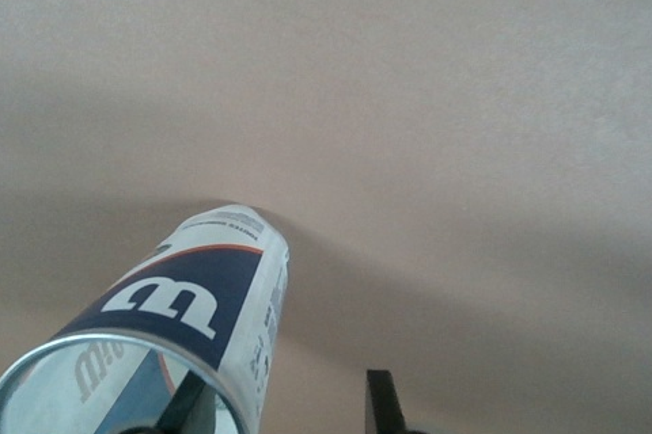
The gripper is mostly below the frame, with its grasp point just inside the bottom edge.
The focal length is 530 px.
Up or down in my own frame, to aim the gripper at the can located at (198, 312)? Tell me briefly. Move up.
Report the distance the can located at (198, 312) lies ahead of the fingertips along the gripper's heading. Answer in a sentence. The fingertips would draw even with the can located at (198, 312) after a forward move of 1.3 centimetres.
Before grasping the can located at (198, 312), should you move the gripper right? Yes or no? no
